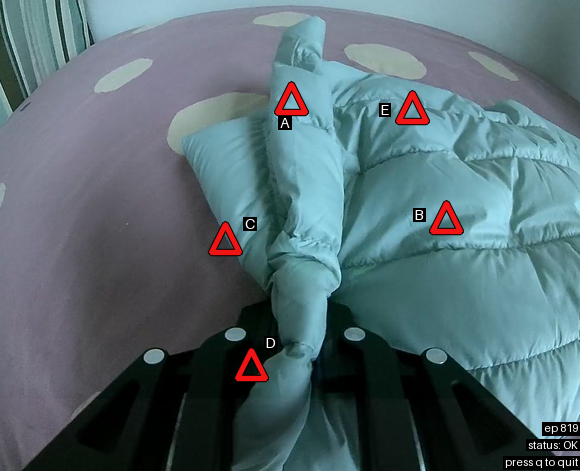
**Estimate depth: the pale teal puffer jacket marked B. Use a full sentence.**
From the lens, the pale teal puffer jacket marked B is about 10.7 cm away.

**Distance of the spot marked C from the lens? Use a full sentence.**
The z-distance from the camera to the spot marked C is 12.9 cm.

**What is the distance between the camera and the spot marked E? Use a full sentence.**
The depth of the spot marked E is 13.7 cm.

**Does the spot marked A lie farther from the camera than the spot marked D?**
yes

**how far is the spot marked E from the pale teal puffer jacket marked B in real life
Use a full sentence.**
Between the pale teal puffer jacket marked B and the spot marked E, the distance is 7.7 cm.

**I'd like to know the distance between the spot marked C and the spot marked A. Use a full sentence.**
Taking depth into account, the spot marked C and the spot marked A are 8.4 cm apart.

